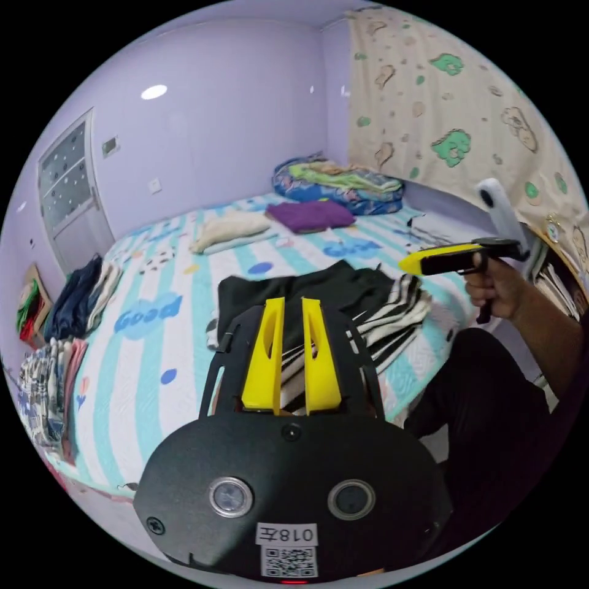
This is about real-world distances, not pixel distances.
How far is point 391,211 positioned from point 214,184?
1574 millimetres

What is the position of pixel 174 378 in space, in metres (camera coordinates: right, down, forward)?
(-0.249, 0.163, 0.278)

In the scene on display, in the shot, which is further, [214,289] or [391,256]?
[391,256]

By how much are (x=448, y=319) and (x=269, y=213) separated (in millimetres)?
1011

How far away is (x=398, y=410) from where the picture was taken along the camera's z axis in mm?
253

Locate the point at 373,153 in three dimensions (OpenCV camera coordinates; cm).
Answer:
(66.6, -124.5, 107.5)

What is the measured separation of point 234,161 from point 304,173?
703mm

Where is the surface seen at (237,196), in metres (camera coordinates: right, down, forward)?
(-0.584, -1.027, 1.488)

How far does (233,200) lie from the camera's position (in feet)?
4.908

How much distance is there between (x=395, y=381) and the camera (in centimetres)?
28.7

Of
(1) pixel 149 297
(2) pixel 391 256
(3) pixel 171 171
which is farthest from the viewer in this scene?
(3) pixel 171 171

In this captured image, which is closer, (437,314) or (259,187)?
(437,314)

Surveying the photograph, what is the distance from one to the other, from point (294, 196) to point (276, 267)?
1047 mm

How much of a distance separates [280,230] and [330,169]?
2.916 feet

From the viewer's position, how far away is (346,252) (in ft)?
2.117

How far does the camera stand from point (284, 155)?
56.27 inches

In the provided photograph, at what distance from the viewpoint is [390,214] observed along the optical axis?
3.545ft

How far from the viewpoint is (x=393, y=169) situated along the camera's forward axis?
974 millimetres

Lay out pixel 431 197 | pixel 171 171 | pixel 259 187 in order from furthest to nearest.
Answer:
pixel 259 187
pixel 171 171
pixel 431 197

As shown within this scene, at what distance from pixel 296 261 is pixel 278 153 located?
158.5 centimetres

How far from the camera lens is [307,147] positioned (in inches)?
57.21

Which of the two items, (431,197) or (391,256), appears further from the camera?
(431,197)

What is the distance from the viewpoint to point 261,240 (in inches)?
28.77
